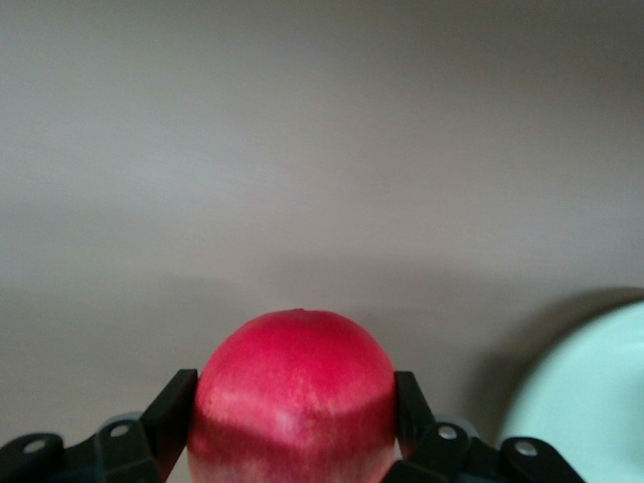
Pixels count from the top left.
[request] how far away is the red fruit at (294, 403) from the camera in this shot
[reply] 11.7 cm.
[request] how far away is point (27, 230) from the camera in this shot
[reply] 25.9 cm.
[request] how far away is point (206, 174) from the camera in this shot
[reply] 25.6 cm.
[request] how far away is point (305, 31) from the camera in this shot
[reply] 24.9 cm.
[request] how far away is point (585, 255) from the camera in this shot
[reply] 25.5 cm.
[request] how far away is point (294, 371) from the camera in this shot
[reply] 12.3 cm.
